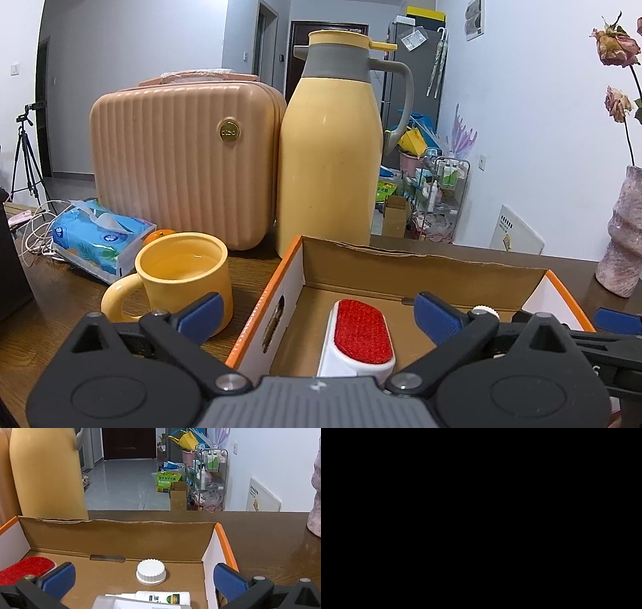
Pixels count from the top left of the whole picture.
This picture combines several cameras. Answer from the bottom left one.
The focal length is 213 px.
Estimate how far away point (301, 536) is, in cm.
35.7
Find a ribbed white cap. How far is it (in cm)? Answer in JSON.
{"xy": [151, 571], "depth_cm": 27.6}
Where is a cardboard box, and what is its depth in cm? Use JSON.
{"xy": [116, 537], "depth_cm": 31.0}
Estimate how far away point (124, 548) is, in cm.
31.7
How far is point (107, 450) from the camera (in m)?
4.491
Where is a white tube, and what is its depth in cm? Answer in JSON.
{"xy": [163, 597], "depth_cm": 24.2}
